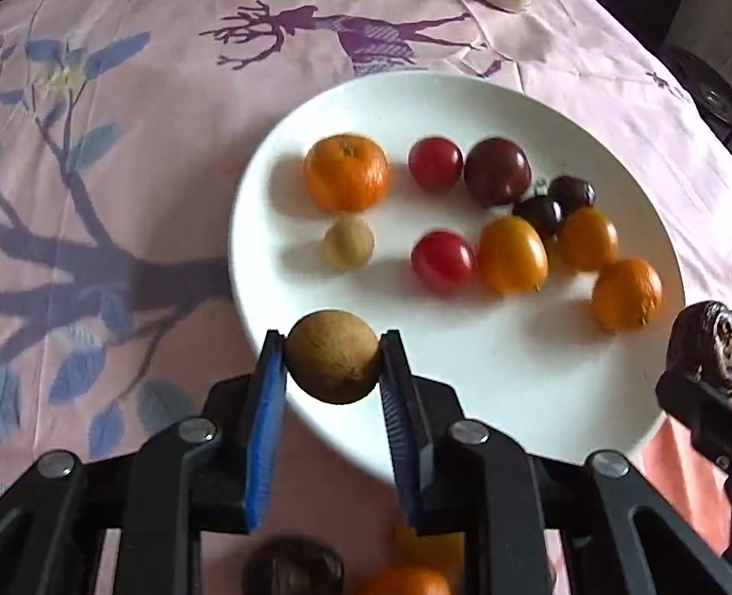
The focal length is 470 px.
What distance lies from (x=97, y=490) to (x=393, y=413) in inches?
2.35

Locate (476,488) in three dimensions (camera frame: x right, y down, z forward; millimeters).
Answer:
(18, 31, 69)

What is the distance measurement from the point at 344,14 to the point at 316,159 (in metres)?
0.21

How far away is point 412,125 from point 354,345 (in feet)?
0.67

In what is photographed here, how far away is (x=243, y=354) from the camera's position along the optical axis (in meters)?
0.21

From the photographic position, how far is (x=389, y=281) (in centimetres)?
23.6

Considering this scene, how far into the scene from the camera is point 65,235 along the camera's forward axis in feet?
0.72

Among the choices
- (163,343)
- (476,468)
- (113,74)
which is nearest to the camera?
(476,468)

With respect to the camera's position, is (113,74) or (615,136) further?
(615,136)

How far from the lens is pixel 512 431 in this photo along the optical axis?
0.696ft

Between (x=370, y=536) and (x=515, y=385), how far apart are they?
0.10 m

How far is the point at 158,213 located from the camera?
0.23 metres

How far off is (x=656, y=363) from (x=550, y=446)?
78mm

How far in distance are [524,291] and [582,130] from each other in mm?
135

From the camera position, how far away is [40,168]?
0.23 m

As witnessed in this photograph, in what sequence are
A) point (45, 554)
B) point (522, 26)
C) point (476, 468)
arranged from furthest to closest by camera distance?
1. point (522, 26)
2. point (476, 468)
3. point (45, 554)

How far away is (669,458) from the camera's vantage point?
8.70 inches

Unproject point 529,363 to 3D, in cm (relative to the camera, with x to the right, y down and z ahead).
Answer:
(8.4, 3.6, 23.0)

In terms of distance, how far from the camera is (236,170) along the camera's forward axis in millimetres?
251

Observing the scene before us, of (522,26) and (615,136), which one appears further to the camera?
(522,26)

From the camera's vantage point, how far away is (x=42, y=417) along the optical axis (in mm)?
178

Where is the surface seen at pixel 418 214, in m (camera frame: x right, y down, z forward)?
(0.029, -0.046, 0.257)
